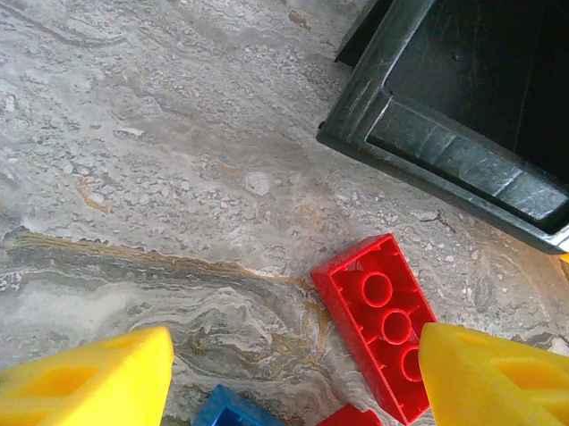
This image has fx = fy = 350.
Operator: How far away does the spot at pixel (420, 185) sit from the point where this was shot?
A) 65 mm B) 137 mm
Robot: B)
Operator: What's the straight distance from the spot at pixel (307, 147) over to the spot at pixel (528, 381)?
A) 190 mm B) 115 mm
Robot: B)
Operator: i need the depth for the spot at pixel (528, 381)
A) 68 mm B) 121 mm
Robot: A)
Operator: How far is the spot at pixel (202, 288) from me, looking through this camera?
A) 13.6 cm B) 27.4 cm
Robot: A)
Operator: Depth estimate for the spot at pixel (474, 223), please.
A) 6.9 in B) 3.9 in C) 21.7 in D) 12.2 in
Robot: A)
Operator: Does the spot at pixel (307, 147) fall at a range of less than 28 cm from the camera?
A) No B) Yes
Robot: B)
